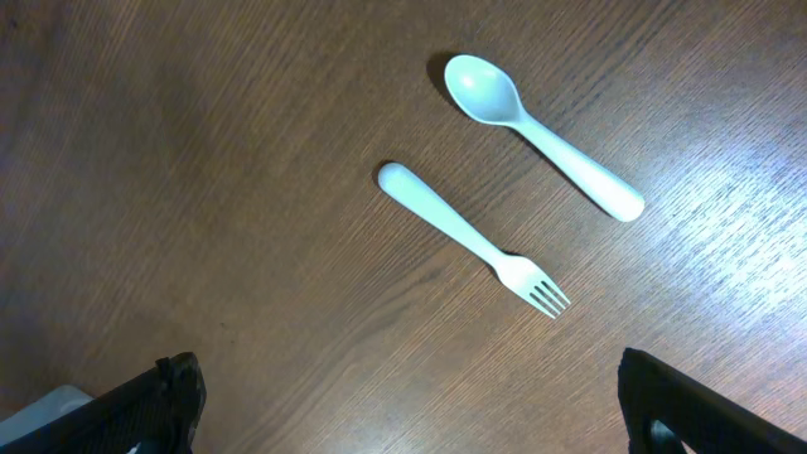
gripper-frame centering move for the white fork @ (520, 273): right 8.5 centimeters; down 8.1 centimeters
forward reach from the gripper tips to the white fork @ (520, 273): 18.0 centimeters
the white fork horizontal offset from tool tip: right 8.5 centimeters
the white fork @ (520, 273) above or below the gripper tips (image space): above
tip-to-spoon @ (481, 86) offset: right 5.0 centimeters; up 4.4 centimeters; forward 20.1 centimeters
